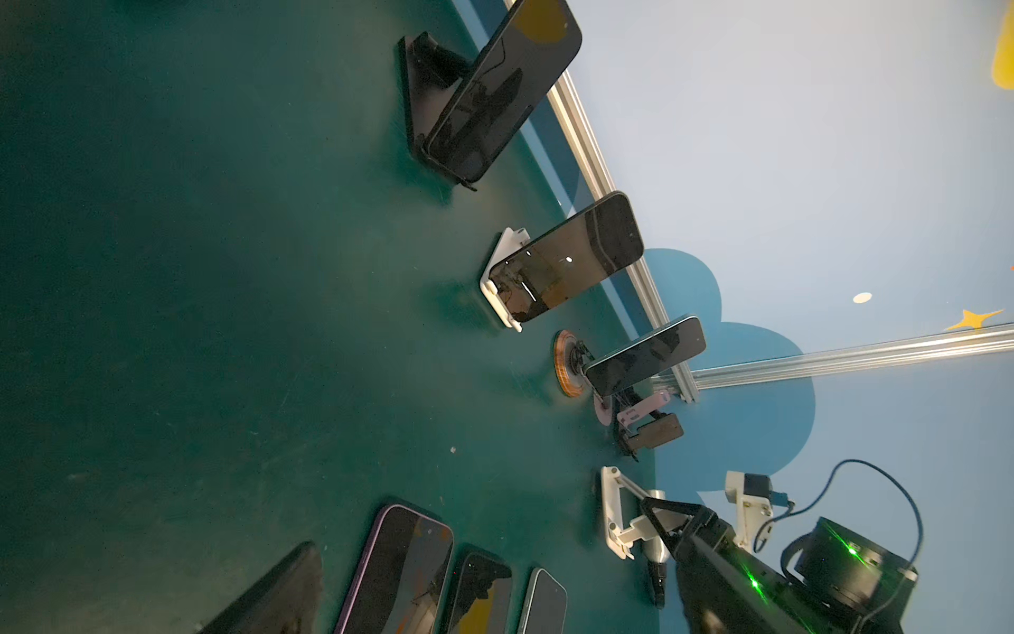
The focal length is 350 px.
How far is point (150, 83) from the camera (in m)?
0.178
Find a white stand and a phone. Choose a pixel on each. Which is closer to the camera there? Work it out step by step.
White stand: at (512, 236), depth ≈ 42.2 cm
Phone: at (593, 245), depth ≈ 33.0 cm
Compare the depths: 33.0 < 42.2
Closer: phone
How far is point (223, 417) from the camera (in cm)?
17.8
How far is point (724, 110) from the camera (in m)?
0.474
